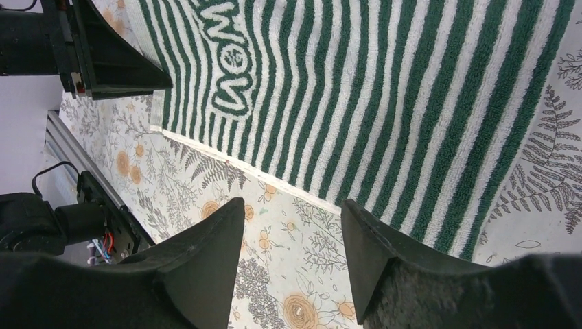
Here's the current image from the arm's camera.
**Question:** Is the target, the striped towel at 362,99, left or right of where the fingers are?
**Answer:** right

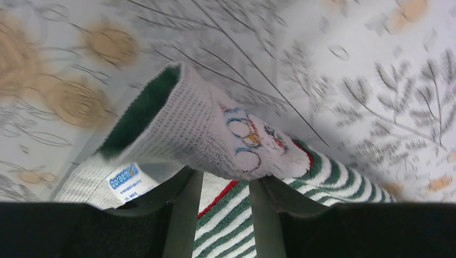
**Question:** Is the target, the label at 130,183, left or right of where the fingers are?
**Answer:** left

